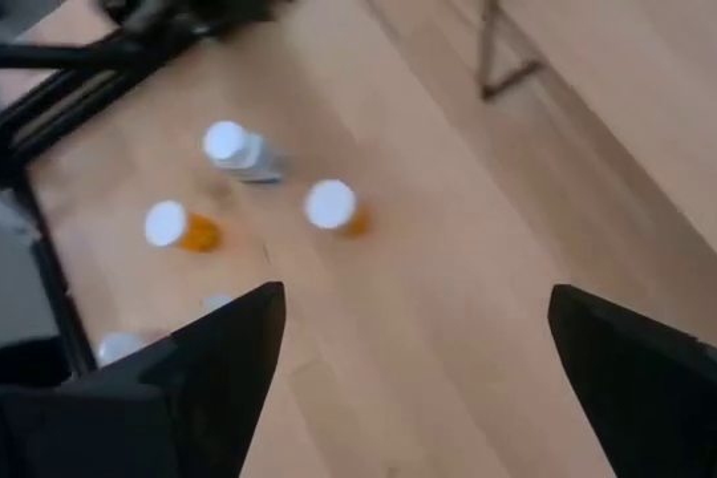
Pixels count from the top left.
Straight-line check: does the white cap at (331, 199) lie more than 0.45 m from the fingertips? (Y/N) N
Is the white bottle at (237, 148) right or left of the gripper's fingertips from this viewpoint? left
